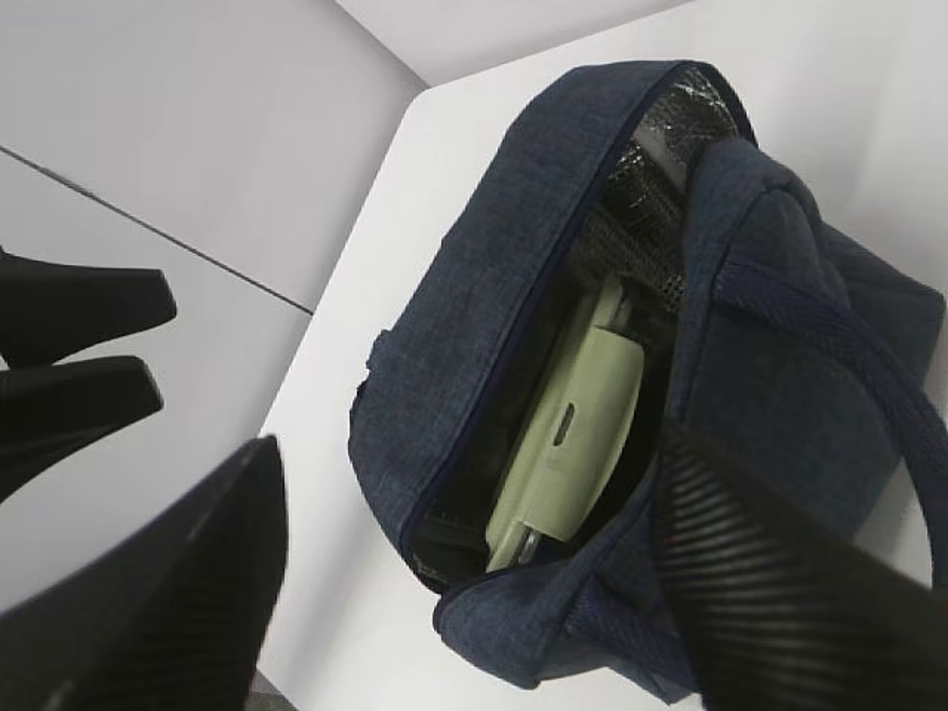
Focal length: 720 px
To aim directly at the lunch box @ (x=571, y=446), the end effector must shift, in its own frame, down.
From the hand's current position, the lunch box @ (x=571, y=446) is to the right.
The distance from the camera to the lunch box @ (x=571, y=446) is 29.8 centimetres.
